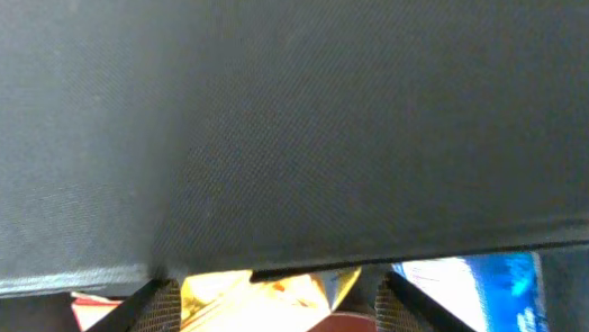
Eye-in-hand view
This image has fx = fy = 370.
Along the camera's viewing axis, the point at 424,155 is 0.068 m out.
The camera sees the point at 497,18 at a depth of 0.067 m.
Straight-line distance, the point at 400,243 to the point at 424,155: 0.017 m.
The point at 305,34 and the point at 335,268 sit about 0.049 m from each other.
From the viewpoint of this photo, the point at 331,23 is 0.077 m away.
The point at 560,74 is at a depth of 0.063 m.
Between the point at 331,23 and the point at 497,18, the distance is 0.031 m.
